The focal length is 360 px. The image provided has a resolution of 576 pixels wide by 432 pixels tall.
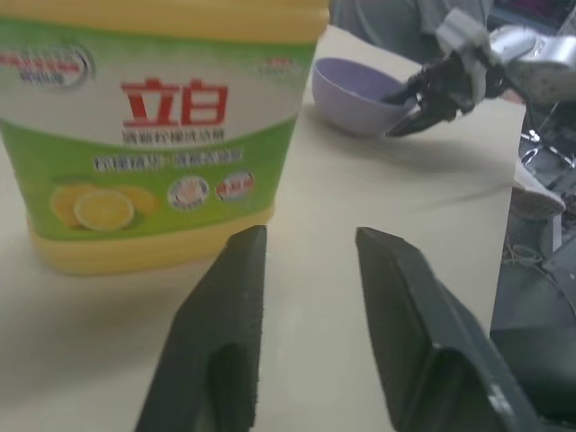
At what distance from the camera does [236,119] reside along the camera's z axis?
0.163 meters

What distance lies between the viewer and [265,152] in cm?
18.4

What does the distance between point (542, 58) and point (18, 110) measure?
1.447 ft

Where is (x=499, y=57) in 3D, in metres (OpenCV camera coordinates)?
(0.217, -0.165, 0.360)

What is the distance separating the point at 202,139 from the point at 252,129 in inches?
0.96

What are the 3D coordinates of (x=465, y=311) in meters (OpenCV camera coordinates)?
(0.032, 0.017, 0.064)

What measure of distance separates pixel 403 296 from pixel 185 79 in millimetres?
121

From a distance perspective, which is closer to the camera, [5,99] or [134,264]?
[5,99]

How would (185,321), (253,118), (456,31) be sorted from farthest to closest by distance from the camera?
1. (456,31)
2. (253,118)
3. (185,321)

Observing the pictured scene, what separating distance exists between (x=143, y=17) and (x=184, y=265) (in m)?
0.138

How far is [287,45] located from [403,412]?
14.1 centimetres

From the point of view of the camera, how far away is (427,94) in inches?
15.05

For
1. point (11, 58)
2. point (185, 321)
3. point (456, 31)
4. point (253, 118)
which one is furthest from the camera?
point (456, 31)

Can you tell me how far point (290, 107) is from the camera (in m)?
0.175

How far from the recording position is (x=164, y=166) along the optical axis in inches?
6.41

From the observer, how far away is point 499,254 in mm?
314

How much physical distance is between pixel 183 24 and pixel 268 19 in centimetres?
3.5

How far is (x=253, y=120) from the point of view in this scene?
16.7 centimetres

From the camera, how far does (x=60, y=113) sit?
0.436 feet

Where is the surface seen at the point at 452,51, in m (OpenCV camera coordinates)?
(0.165, -0.167, 0.352)

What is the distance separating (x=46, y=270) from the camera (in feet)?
0.635

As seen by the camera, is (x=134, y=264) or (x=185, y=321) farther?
(x=134, y=264)

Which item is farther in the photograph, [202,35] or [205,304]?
[202,35]
